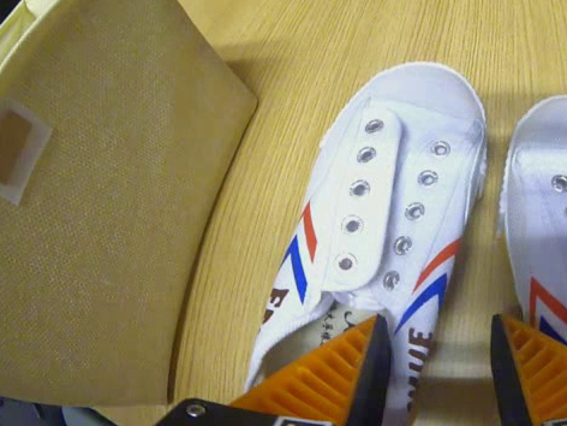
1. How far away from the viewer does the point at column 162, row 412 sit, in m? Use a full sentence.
Looking through the camera, the point at column 162, row 412 is about 0.226 m away.
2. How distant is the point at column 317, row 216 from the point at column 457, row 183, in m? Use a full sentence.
From the point at column 457, row 183 to the point at column 317, row 216 it is 0.064 m.
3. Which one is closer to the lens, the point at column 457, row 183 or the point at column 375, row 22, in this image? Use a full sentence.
Looking at the point at column 457, row 183 and the point at column 375, row 22, what sits nearer the lens is the point at column 457, row 183.
